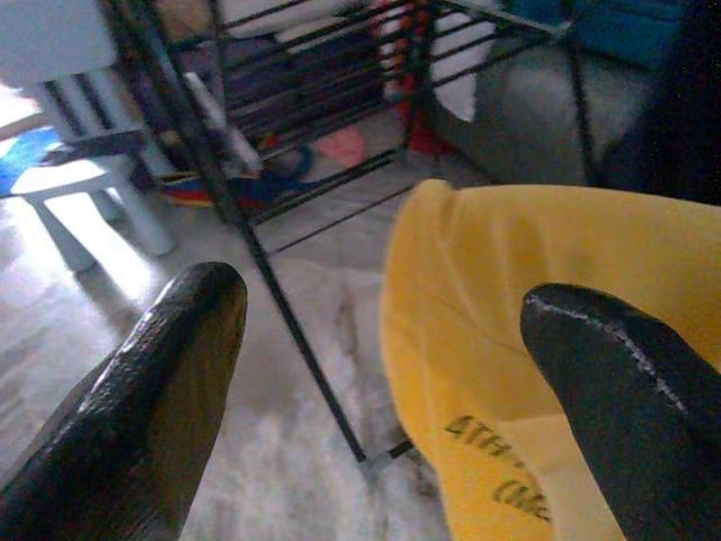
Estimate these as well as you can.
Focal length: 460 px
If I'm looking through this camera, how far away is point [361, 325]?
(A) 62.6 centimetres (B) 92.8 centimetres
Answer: (B) 92.8 centimetres
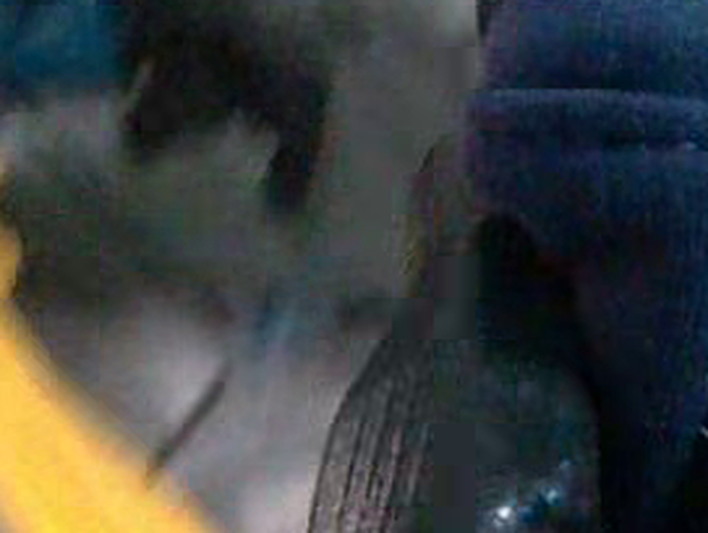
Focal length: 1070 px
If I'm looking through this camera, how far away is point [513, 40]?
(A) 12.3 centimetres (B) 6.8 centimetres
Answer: (B) 6.8 centimetres
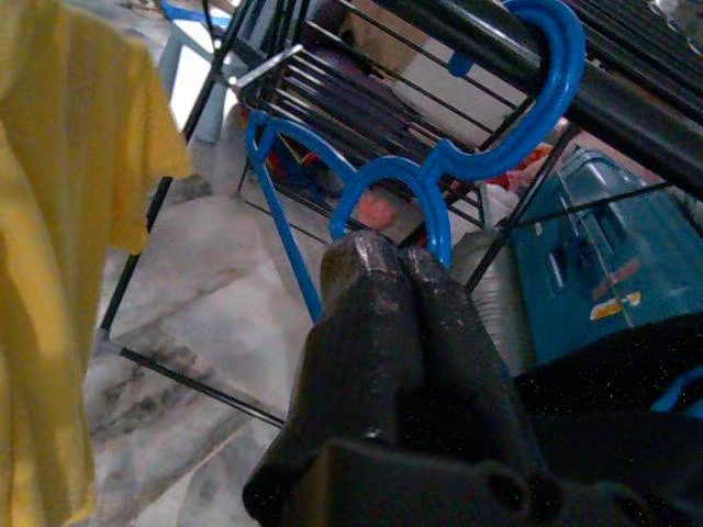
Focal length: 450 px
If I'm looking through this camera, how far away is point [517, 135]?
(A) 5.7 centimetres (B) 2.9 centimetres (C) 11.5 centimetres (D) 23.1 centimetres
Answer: (C) 11.5 centimetres
